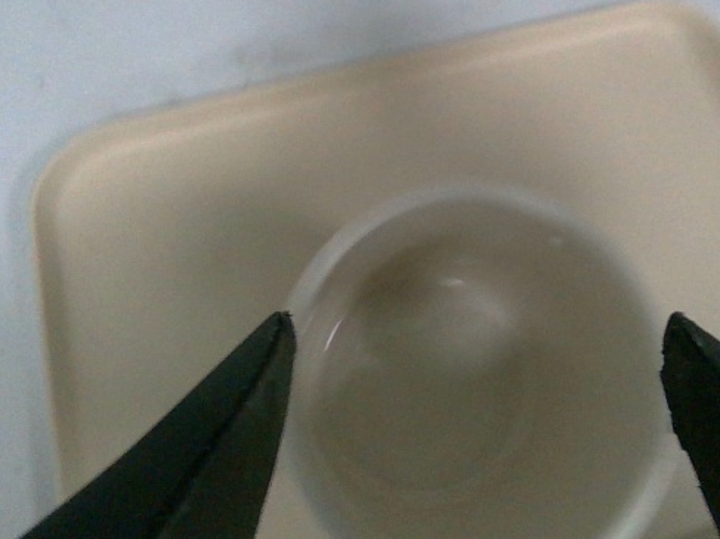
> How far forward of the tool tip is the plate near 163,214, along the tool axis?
The plate near 163,214: 11.9 centimeters.
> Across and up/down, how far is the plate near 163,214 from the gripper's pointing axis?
Move the gripper 10.6 centimeters left and 5.3 centimeters down.
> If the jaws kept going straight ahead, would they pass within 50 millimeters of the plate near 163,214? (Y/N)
N
